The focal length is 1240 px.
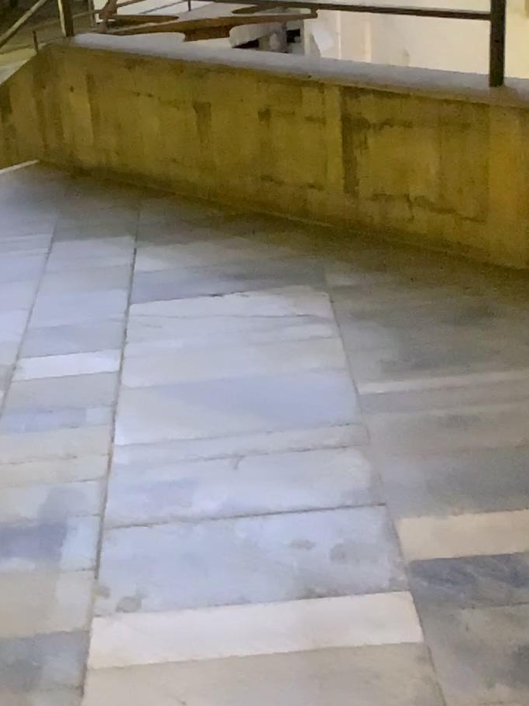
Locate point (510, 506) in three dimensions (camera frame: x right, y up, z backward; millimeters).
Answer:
(497, -311, -2553)

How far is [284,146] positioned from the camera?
4237mm

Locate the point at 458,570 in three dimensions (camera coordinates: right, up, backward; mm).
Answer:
(364, -410, -2366)

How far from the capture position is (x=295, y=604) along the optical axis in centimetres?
230

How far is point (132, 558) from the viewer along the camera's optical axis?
2466mm

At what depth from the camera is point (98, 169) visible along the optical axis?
4.92 m

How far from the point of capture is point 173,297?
3.73 metres

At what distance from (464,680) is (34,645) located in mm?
763

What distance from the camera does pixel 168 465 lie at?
9.18ft

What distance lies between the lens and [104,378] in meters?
3.25

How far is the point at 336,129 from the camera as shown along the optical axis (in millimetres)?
4048

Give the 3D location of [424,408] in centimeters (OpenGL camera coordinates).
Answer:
(37, -13, -297)

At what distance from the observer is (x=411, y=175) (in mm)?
3867

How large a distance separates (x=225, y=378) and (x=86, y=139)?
6.79 ft
